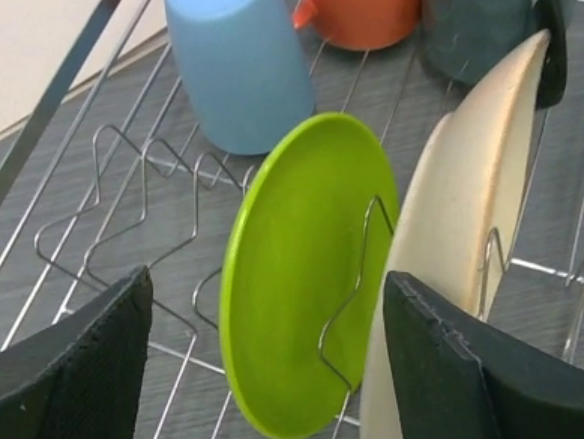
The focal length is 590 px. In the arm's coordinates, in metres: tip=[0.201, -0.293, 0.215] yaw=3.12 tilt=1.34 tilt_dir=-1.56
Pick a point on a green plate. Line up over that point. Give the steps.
Green plate: pixel (293, 257)
Spot straight below the gripper: (319, 388)
Gap right in the picture ≈ -0.006 m
Gap up in the picture ≈ 0.046 m
Picture right, in the arm's axes = (cos(yaw), sin(yaw)) = (cos(3.12), sin(3.12)) = (-1.000, 0.022)
Picture up, in the arm's axes = (-sin(yaw), cos(yaw)) = (-0.022, -1.000)
Move = gap right × picture right + gap up × picture up = -0.006 × (-1.000, 0.022) + 0.046 × (-0.022, -1.000) = (0.005, -0.046) m
New position = tip + move = (0.201, -0.293) + (0.005, -0.046) = (0.206, -0.339) m
Distance to move = √(0.005² + (-0.046)²) = 0.046 m
Lined up before moving (within 0.02 m)? 0.046 ≥ 0.02, so no
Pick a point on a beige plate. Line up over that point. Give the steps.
Beige plate: pixel (467, 184)
Spot straight below the gripper: (319, 388)
Gap right in the picture ≈ 0.049 m
Gap up in the picture ≈ 0.020 m
Picture right, in the arm's axes = (cos(yaw), sin(yaw)) = (cos(3.12), sin(3.12)) = (-1.000, 0.022)
Picture up, in the arm's axes = (-sin(yaw), cos(yaw)) = (-0.022, -1.000)
Move = gap right × picture right + gap up × picture up = 0.049 × (-1.000, 0.022) + 0.020 × (-0.022, -1.000) = (-0.049, -0.019) m
New position = tip + move = (0.201, -0.293) + (-0.049, -0.019) = (0.152, -0.312) m
Distance to move = √((-0.049)² + (-0.019)²) = 0.053 m
Lined up before moving (within 0.02 m)? 0.053 ≥ 0.02, so no
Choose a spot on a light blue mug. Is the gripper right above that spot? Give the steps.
Light blue mug: pixel (240, 59)
Spot straight below the gripper: (319, 388)
Gap right in the picture ≈ -0.031 m
Gap up in the picture ≈ 0.155 m
Picture right, in the arm's axes = (cos(yaw), sin(yaw)) = (cos(3.12), sin(3.12)) = (-1.000, 0.022)
Picture up, in the arm's axes = (-sin(yaw), cos(yaw)) = (-0.022, -1.000)
Move = gap right × picture right + gap up × picture up = -0.031 × (-1.000, 0.022) + 0.155 × (-0.022, -1.000) = (0.028, -0.156) m
New position = tip + move = (0.201, -0.293) + (0.028, -0.156) = (0.229, -0.449) m
Distance to move = √(0.028² + (-0.156)²) = 0.158 m
Lined up (within 0.02 m)? 0.158 ≥ 0.02, so no
